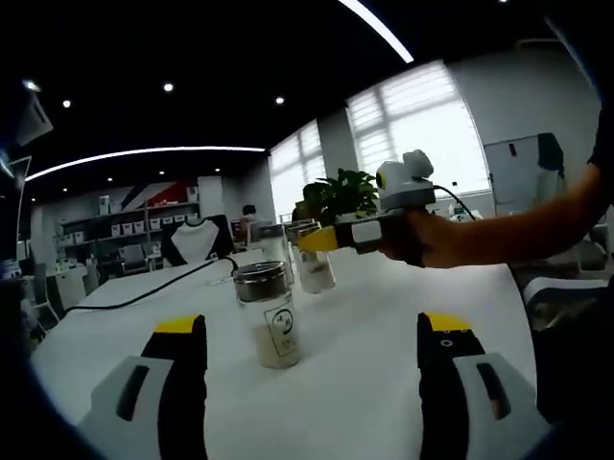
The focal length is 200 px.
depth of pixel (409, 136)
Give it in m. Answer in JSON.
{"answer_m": 2.15}

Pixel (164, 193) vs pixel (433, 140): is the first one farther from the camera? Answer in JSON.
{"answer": true}

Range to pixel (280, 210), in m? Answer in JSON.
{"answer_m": 4.34}

